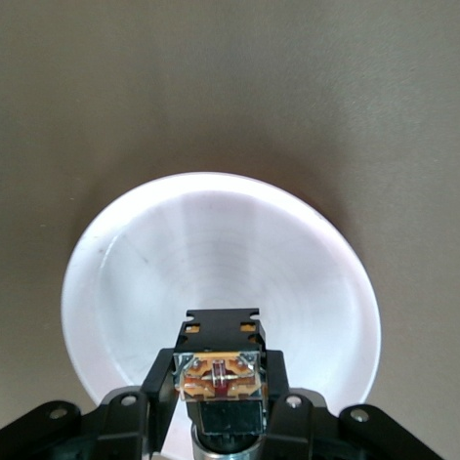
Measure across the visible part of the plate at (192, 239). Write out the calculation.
Actual size ≈ 17.6 cm
Edges: (63, 283), (374, 297)
Size in pixels = √((374 - 63)² + (297 - 283)²) = 311 px
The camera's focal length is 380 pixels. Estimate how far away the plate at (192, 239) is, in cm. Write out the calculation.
Depth = focal length × actual size / size in pixels = 380 × 17.6 / 311 = 21.5 cm
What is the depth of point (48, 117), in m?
0.212
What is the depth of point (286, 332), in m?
0.218
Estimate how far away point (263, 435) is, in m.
0.150
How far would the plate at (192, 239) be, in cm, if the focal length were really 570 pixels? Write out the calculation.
Depth = focal length × actual size / size in pixels = 570 × 17.6 / 311 = 32.3 cm
